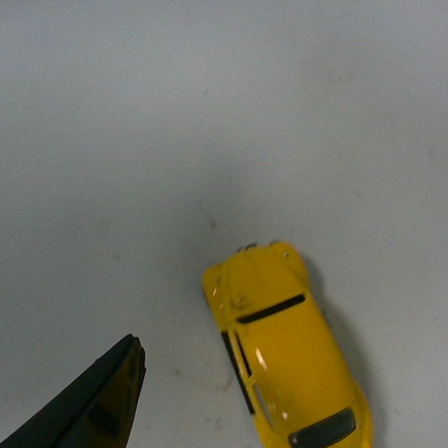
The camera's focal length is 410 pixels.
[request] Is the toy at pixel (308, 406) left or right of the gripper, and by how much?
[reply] 13 mm right
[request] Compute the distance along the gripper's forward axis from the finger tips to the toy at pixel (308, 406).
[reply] 35 mm
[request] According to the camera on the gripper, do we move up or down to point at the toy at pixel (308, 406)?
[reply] down
